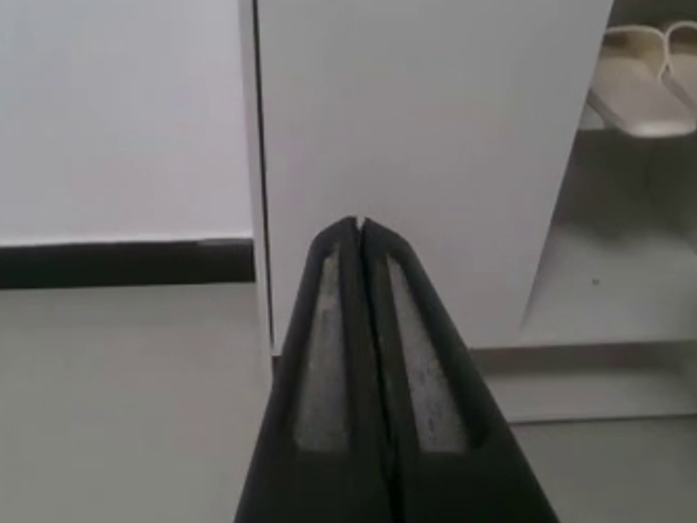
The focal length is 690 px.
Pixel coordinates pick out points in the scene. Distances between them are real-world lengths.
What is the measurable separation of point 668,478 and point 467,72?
591 mm

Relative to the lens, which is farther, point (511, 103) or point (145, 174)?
point (145, 174)

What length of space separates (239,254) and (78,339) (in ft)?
0.864

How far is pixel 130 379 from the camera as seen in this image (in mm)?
912

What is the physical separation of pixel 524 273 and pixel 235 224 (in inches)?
17.77

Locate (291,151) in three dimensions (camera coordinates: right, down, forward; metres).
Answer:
(-0.049, -0.094, 0.587)

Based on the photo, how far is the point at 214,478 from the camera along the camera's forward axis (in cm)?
81.5

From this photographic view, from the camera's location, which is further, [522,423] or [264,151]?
[522,423]

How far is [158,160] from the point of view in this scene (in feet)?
3.034

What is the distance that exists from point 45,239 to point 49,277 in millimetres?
62

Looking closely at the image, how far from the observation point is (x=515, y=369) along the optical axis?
936 mm

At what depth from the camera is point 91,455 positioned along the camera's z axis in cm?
82.6

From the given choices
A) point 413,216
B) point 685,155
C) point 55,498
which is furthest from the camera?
point 685,155

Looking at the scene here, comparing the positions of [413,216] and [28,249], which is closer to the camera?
[413,216]

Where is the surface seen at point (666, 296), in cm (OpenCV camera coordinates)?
(38.7, 4.3, 86.2)

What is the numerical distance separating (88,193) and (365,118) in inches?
20.80

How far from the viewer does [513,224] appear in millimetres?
679

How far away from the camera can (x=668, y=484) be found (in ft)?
2.796

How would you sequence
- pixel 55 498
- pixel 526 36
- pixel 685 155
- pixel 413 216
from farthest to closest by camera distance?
pixel 685 155 → pixel 55 498 → pixel 413 216 → pixel 526 36

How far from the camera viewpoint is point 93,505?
777 millimetres

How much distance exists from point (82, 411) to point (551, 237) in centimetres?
65.8

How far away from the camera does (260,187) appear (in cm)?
60.0

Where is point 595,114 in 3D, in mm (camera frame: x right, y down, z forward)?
(250, -150, 716)
